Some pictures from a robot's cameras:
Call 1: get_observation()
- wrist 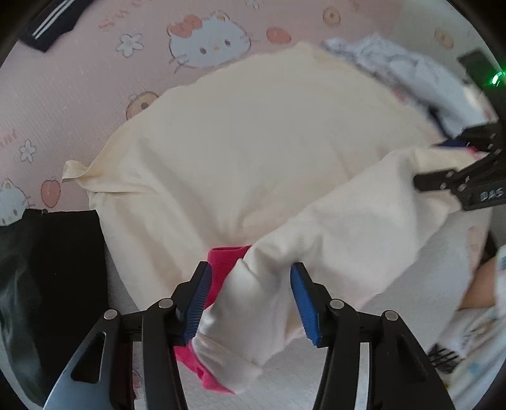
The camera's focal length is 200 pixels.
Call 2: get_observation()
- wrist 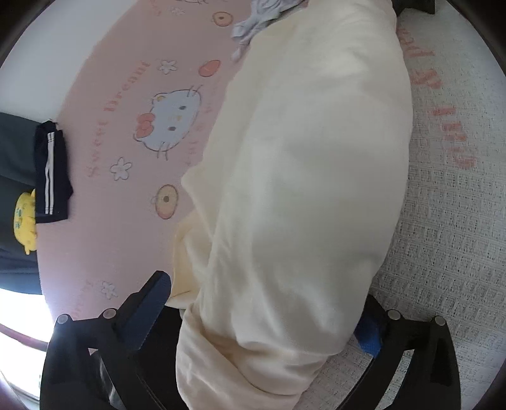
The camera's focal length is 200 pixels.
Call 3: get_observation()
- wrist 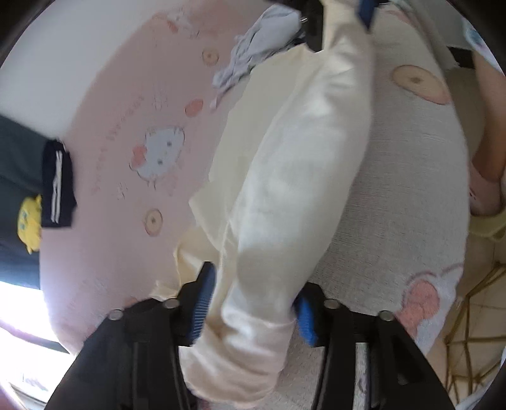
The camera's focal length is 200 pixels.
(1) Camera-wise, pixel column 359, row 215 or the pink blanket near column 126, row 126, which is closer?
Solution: That would be pixel column 359, row 215.
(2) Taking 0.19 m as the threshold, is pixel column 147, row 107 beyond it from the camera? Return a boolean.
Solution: True
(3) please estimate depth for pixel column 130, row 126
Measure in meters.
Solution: About 0.440 m.
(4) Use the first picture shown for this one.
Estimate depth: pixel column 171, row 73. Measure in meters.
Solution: Estimated at 0.259 m.
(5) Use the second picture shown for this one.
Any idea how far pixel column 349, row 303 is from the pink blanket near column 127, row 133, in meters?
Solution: Roughly 0.491 m in a straight line.
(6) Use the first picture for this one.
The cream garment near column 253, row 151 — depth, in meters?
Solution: 0.228 m, roughly.
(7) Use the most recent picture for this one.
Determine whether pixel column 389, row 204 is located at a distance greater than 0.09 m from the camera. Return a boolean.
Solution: True
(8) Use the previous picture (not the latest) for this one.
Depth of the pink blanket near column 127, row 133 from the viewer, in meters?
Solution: It's 0.356 m away.
